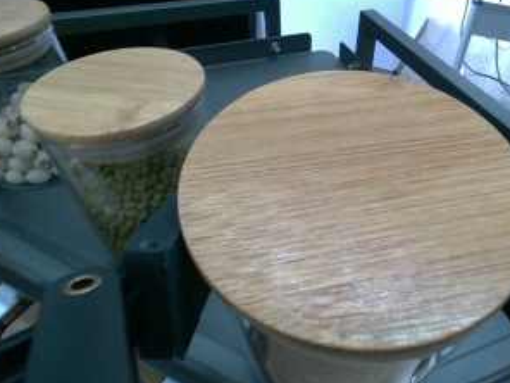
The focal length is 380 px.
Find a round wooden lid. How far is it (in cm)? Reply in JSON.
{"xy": [109, 99], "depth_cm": 13.1}
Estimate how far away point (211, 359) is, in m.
0.128
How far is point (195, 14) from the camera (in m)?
0.289
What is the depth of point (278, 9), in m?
0.307
